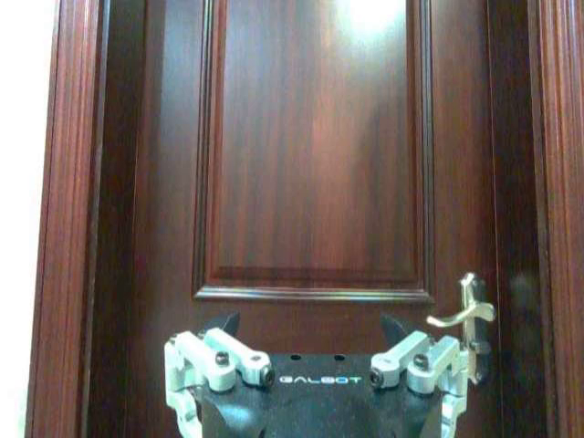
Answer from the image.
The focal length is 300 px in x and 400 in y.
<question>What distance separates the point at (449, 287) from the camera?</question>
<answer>54.2 centimetres.</answer>
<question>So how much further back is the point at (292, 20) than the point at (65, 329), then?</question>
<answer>16.1 centimetres.</answer>
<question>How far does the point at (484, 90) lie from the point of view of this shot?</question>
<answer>57.4 centimetres.</answer>
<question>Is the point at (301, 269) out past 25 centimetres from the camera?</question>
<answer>Yes.</answer>
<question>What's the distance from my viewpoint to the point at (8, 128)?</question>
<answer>47.4 centimetres.</answer>
